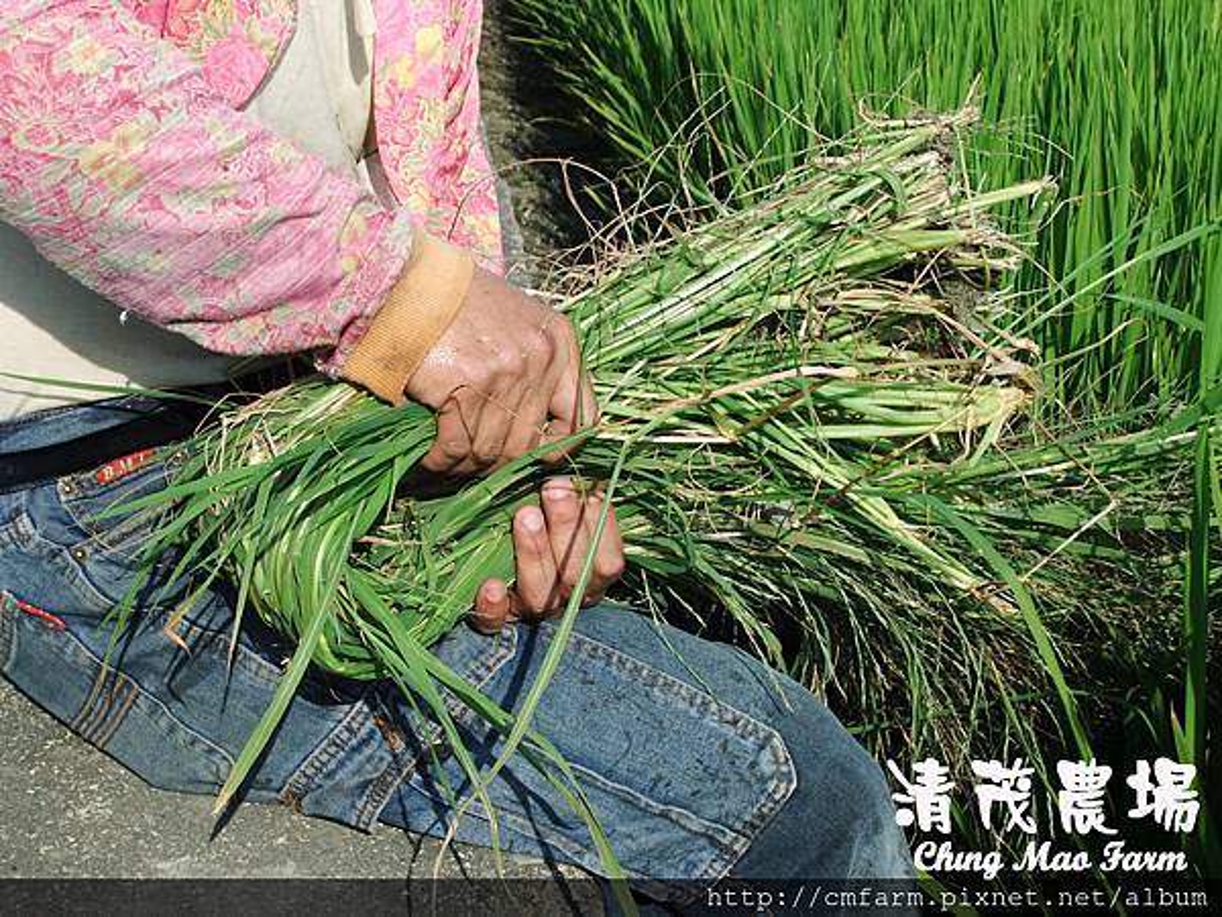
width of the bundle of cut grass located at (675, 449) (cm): 23
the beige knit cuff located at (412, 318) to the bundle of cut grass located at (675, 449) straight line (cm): 19
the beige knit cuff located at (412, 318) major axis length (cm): 8
